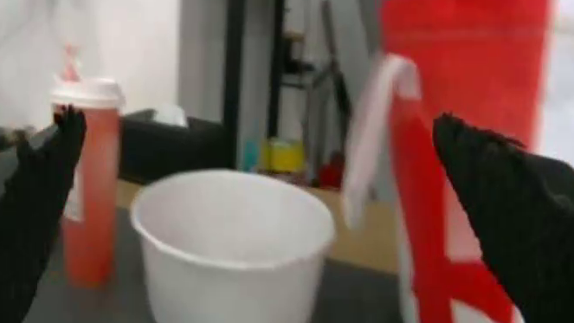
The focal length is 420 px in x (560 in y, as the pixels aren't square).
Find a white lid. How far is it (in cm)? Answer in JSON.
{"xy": [90, 92], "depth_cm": 48.5}
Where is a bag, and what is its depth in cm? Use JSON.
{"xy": [528, 53], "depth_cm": 24.9}
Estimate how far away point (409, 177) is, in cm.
33.3
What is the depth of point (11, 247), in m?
0.08
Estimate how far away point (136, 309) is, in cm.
49.6
